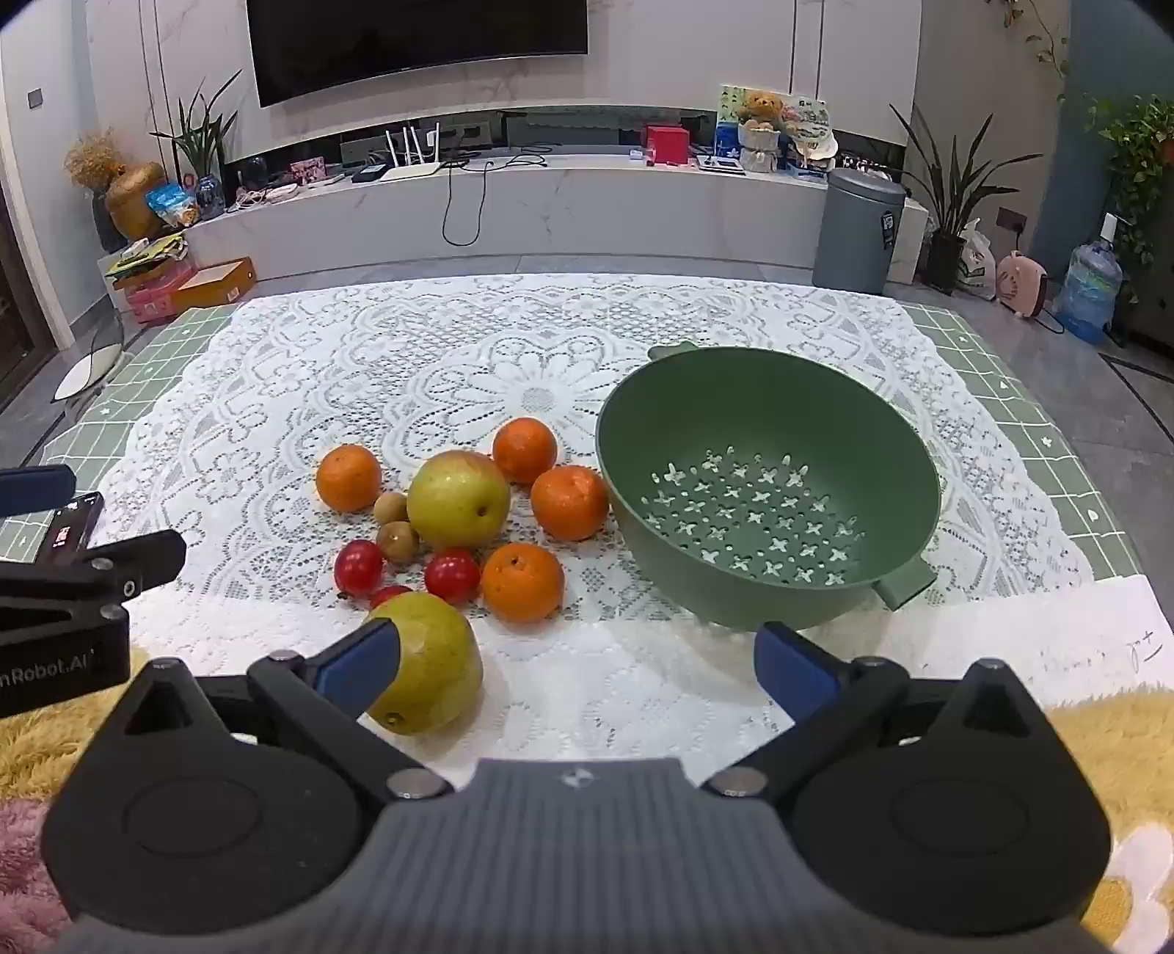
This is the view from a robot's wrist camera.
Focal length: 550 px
With col = 1 - int(2 * x / width), which index would the green colander get, column 1 or column 0?
(a) column 1
(b) column 0
b
Does the green colander lie within pixel columns 0 to width / 2?
(a) yes
(b) no
b
